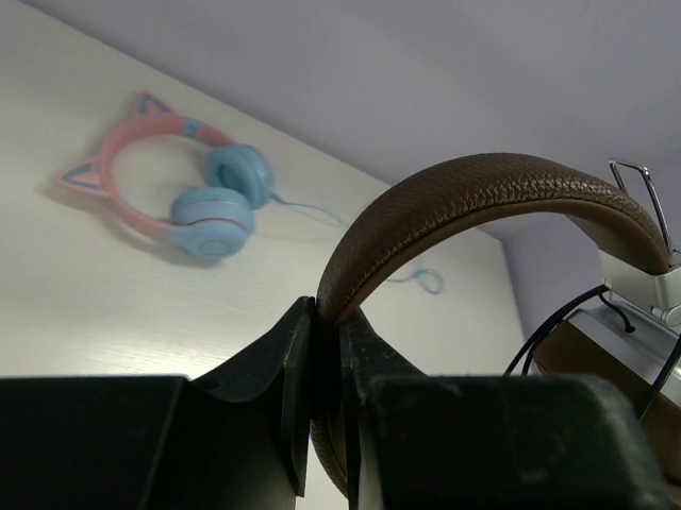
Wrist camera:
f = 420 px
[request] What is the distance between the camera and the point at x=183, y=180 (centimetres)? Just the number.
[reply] 49.8
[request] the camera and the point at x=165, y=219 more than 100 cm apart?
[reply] no
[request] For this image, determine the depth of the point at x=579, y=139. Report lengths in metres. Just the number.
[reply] 0.686
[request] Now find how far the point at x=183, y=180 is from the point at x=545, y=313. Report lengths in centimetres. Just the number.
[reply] 70.3
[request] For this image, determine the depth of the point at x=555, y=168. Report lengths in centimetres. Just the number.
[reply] 11.1
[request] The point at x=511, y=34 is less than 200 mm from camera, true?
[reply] no
